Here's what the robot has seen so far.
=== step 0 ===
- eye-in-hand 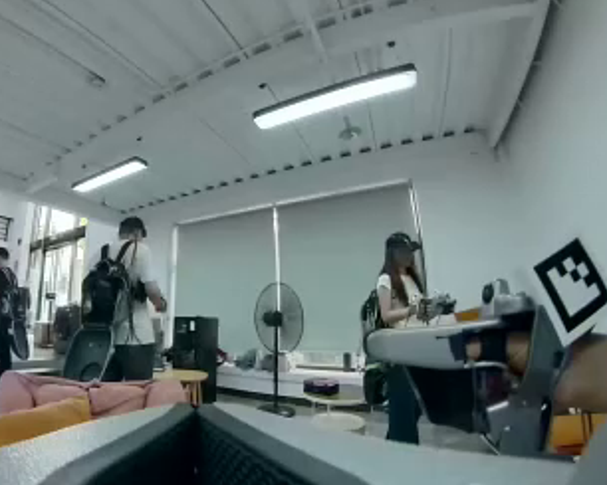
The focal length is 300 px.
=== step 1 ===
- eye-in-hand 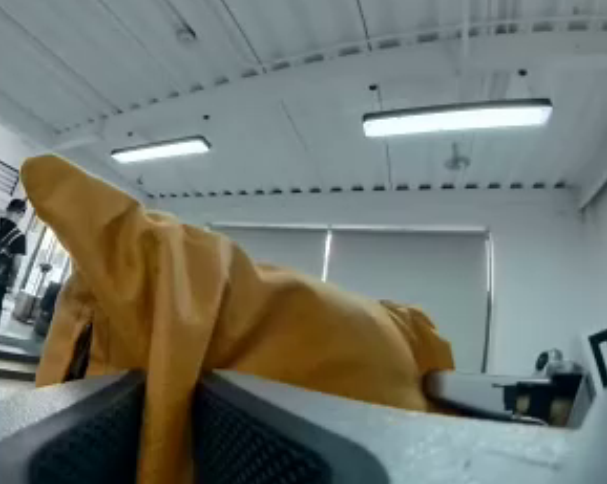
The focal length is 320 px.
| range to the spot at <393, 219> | 3.81 m |
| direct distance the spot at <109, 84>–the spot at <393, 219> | 3.29 m |
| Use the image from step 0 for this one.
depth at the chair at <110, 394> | 0.77 m |
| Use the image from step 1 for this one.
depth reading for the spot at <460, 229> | 3.68 m |
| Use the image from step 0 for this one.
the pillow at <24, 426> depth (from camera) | 0.46 m |
